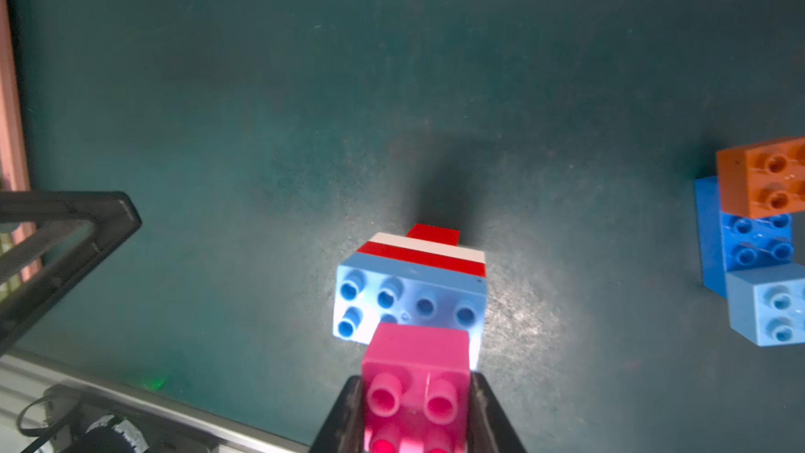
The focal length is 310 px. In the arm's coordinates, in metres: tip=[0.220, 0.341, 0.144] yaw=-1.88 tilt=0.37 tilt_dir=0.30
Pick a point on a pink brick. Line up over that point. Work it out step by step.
Pink brick: pixel (415, 360)
Spot straight below the gripper: (405, 397)
Gap right in the image ≈ 0.004 m
Gap up in the image ≈ 0.017 m
Image right, in the arm's axes = (cos(yaw), sin(yaw)) = (cos(-1.88), sin(-1.88)) = (-0.304, -0.953)
Image up, in the arm's axes = (-sin(yaw), cos(yaw)) = (0.953, -0.304)
Move = gap right × image right + gap up × image up = 0.004 × (-0.304, -0.953) + 0.017 × (0.953, -0.304) = (0.015, -0.009) m
New position = tip + move = (0.220, 0.341) + (0.015, -0.009) = (0.235, 0.332) m
Length of the move = √(0.015² + (-0.009)²) = 0.017 m
Lined up to begin with (within 0.02 m)? 0.017 < 0.02, so yes
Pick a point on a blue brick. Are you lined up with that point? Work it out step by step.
Blue brick: pixel (753, 242)
Spot straight below the gripper: (405, 397)
Gap right in the image ≈ 0.167 m
Gap up in the image ≈ 0.030 m
Image right, in the arm's axes = (cos(yaw), sin(yaw)) = (cos(-1.88), sin(-1.88)) = (-0.304, -0.953)
Image up, in the arm's axes = (-sin(yaw), cos(yaw)) = (0.953, -0.304)
Move = gap right × image right + gap up × image up = 0.167 × (-0.304, -0.953) + 0.030 × (0.953, -0.304) = (-0.022, -0.168) m
New position = tip + move = (0.220, 0.341) + (-0.022, -0.168) = (0.198, 0.173) m
Length of the move = √((-0.022)² + (-0.168)²) = 0.169 m
Lined up (within 0.02 m)? 0.169 ≥ 0.02, so no
